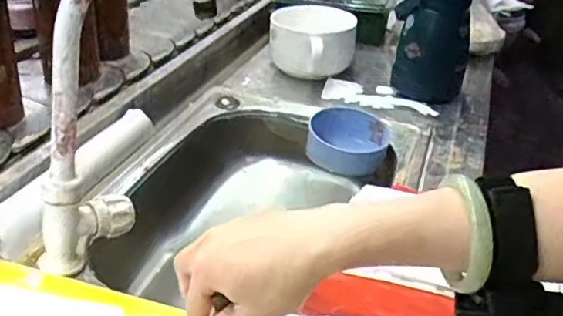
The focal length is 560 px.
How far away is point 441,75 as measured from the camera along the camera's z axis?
0.895 metres

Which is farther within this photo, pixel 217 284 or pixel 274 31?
pixel 274 31

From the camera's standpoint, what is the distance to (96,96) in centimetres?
77.6

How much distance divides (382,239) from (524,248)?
0.088 meters

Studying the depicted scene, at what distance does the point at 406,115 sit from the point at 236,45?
1.249 ft

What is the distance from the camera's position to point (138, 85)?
0.775m

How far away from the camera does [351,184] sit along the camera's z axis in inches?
30.45

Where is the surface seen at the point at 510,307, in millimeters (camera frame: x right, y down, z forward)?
(144, 95, 355)

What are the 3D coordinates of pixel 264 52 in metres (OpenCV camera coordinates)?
(-0.030, -0.195, 1.032)

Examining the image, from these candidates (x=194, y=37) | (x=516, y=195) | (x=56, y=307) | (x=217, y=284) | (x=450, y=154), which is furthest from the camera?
(x=194, y=37)

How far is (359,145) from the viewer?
2.675 ft

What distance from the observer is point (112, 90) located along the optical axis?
31.11 inches

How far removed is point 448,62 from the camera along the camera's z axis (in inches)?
35.07

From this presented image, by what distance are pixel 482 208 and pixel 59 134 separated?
1.117 feet

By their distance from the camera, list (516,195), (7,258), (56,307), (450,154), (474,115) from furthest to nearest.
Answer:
(474,115), (450,154), (7,258), (56,307), (516,195)

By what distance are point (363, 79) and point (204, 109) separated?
28.8cm

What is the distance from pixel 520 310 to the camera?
354 millimetres

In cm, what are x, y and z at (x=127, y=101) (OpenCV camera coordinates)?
(-20.4, -7.5, 74.8)

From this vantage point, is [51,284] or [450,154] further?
[450,154]

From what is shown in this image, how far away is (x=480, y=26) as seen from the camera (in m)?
1.029

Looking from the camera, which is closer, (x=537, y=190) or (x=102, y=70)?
(x=537, y=190)

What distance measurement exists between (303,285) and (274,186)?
445 mm

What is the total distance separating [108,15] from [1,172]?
35.1 cm
